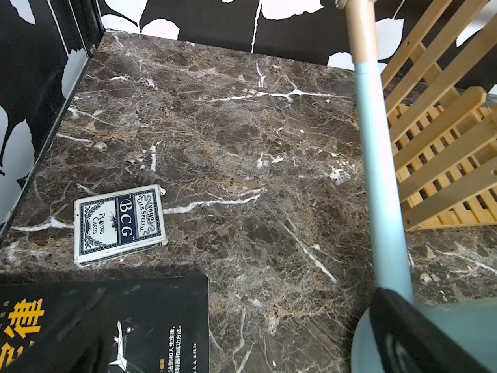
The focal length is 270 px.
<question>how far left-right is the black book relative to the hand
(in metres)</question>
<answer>Close to 0.076 m left.</answer>
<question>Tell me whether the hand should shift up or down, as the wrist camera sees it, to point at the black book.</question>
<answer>Camera frame says down.</answer>
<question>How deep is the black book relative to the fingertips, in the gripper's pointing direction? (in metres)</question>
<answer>That'd be 0.069 m.</answer>
